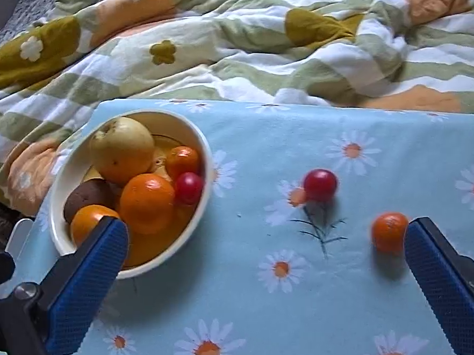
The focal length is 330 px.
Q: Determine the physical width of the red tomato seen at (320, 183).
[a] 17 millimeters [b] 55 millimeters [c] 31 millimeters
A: c
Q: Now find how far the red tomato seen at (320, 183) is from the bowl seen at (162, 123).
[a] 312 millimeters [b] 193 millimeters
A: b
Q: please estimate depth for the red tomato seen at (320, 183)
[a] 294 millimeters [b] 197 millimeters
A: a
